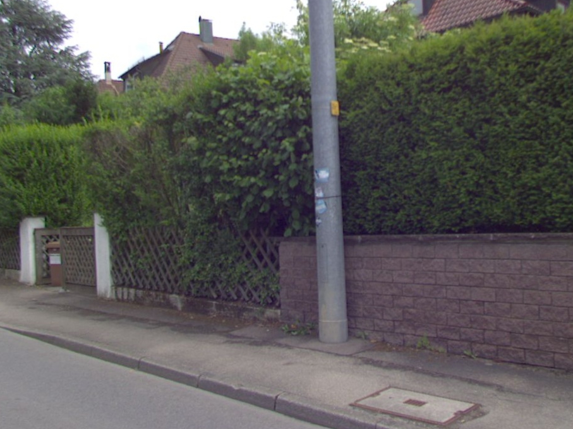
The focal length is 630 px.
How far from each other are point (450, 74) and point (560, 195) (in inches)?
61.5

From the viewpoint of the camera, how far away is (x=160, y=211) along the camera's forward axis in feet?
31.6

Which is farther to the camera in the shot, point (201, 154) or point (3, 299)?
point (3, 299)

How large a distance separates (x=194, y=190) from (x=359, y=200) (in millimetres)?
2562

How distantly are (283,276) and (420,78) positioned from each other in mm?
2839

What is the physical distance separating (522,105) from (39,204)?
37.2 ft

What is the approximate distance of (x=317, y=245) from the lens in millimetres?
6746

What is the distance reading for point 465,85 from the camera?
5.88 m

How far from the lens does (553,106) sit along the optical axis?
5379 mm

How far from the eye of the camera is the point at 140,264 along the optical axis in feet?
33.2

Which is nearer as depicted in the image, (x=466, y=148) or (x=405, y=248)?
(x=466, y=148)

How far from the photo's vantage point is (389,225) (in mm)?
6427

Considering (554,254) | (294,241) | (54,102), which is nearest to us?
(554,254)

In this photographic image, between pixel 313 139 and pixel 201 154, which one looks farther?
pixel 201 154

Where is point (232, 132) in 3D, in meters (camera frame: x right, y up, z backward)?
(-0.66, 0.98, -7.74)

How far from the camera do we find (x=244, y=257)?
8044 mm

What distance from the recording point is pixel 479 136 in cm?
579

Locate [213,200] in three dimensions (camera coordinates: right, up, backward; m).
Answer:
(-0.96, 0.19, -8.43)

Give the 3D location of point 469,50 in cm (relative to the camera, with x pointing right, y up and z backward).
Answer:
(173, 151, -589)

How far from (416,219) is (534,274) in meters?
1.29

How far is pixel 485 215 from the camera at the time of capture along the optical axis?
609cm

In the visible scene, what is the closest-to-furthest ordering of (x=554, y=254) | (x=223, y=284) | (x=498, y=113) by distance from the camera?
(x=554, y=254) < (x=498, y=113) < (x=223, y=284)

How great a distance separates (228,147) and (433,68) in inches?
109
